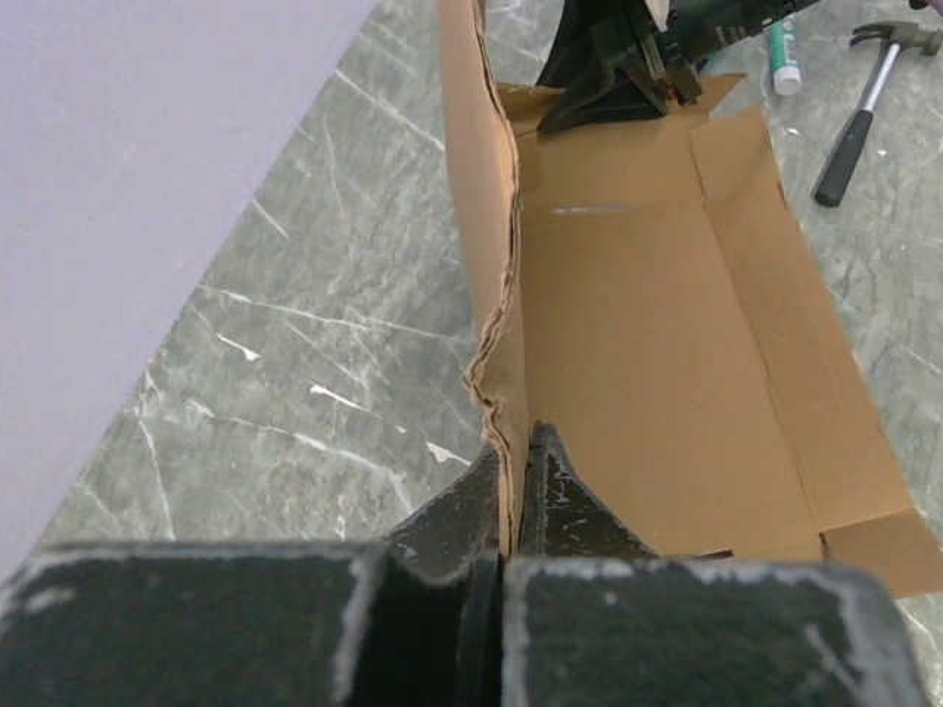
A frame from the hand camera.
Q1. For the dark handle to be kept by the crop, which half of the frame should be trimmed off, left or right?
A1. left

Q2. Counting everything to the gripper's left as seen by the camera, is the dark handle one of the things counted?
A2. no

